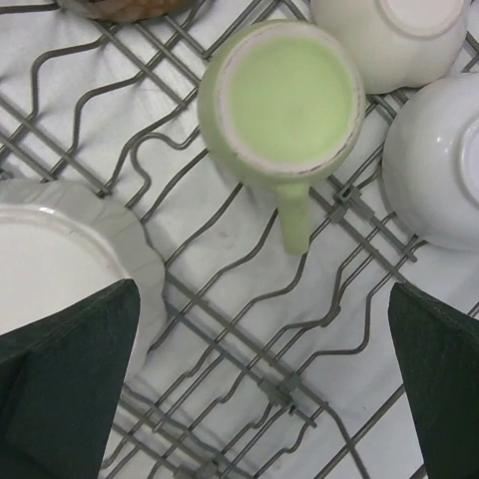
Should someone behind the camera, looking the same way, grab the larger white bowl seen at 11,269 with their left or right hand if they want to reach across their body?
right
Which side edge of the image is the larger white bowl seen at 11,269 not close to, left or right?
right
